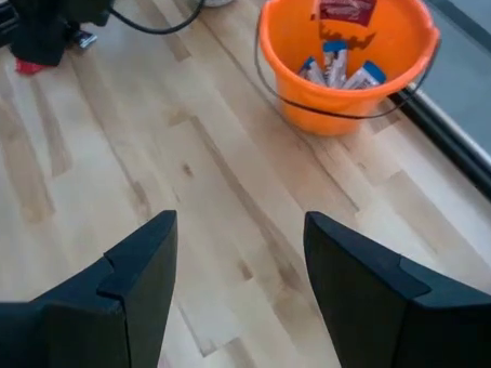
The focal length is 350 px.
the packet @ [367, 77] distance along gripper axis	34 centimetres
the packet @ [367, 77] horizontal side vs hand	Right
